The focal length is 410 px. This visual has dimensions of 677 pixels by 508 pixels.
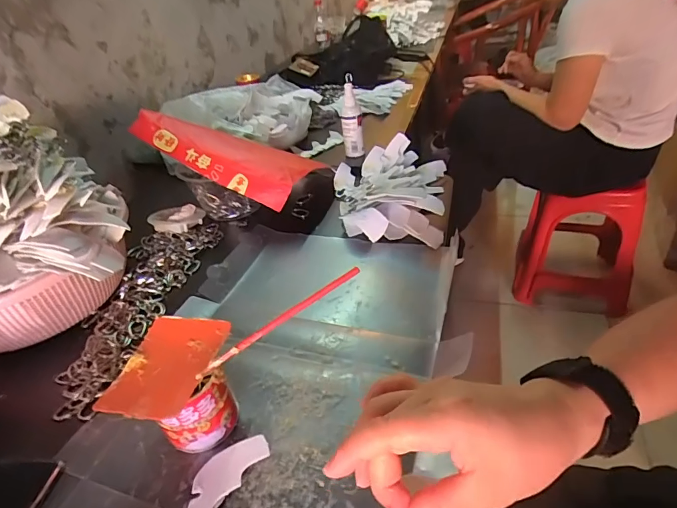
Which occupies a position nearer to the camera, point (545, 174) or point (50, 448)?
point (50, 448)

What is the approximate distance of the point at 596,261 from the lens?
65.60 inches

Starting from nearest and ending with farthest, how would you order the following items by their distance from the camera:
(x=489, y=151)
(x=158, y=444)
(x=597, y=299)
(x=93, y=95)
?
(x=158, y=444) < (x=93, y=95) < (x=489, y=151) < (x=597, y=299)

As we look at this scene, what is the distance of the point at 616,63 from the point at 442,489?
4.010 ft

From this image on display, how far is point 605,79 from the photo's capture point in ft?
3.595

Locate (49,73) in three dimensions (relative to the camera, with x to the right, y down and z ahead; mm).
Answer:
(-533, -332, 762)

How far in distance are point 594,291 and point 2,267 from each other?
158.7 cm

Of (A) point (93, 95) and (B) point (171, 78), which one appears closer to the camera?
(A) point (93, 95)

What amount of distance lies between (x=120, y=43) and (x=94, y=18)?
0.228 ft

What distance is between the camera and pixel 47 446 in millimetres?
532

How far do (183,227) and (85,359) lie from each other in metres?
0.254

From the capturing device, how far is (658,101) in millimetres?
1070

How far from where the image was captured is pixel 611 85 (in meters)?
1.120

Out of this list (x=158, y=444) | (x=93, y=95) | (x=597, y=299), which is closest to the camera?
(x=158, y=444)

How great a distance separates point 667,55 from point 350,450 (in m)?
1.305

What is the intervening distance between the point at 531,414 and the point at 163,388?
27.2 cm

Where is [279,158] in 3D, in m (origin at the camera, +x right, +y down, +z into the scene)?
(-0.095, -0.154, 0.669)

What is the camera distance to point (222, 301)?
528 millimetres

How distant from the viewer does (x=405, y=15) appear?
2097mm

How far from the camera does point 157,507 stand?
331mm

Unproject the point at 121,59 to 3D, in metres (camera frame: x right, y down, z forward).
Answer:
(-0.479, -0.429, 0.916)

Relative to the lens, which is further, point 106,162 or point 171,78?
point 171,78

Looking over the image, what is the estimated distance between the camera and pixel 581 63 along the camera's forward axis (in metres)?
1.087
